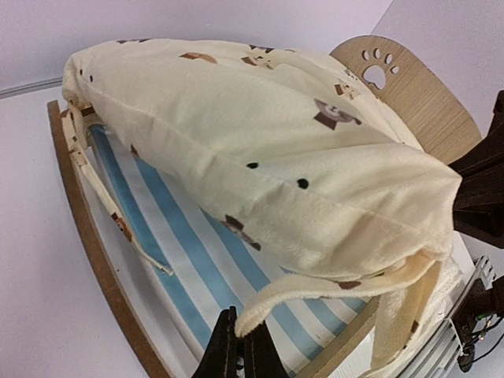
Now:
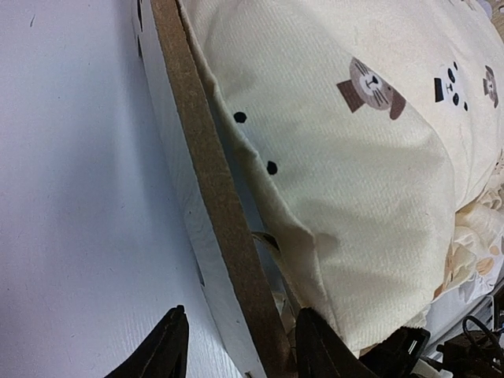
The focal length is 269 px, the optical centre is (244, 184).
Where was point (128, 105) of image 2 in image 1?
[84, 257]
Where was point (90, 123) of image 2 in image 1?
[58, 275]
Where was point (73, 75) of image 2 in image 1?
[35, 234]
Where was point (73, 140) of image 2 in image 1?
[49, 291]
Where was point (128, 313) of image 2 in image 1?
out of view
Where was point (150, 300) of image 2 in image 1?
out of view
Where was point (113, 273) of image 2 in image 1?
out of view
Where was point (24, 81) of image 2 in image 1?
out of view
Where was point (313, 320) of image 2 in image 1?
on the gripper
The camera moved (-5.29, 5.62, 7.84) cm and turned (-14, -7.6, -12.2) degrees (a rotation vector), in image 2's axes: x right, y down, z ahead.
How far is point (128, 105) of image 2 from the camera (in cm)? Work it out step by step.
Same point in image 1: (84, 257)
Lens distortion: too large to triangulate
Depth ≈ 24.5 cm
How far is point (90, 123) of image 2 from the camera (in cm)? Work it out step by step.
Same point in image 1: (58, 275)
Lens distortion: too large to triangulate
Depth ≈ 23.0 cm
